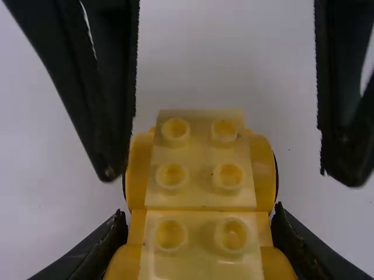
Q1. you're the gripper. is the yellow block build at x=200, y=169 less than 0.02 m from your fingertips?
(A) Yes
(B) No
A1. B

